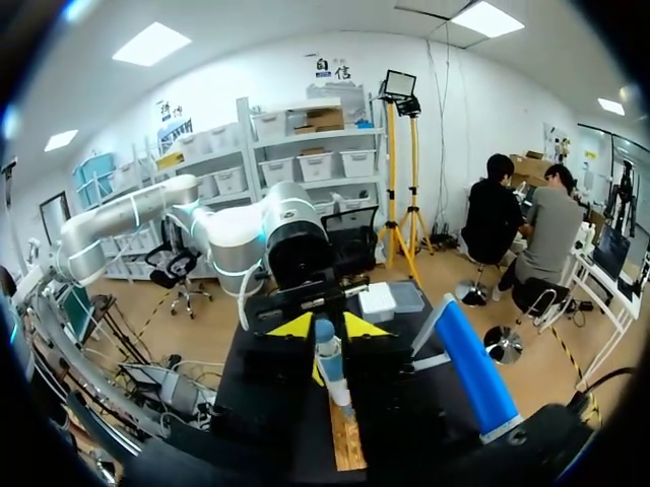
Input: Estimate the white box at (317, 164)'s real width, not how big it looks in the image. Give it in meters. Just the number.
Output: 0.25
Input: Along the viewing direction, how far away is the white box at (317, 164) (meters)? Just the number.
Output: 1.70
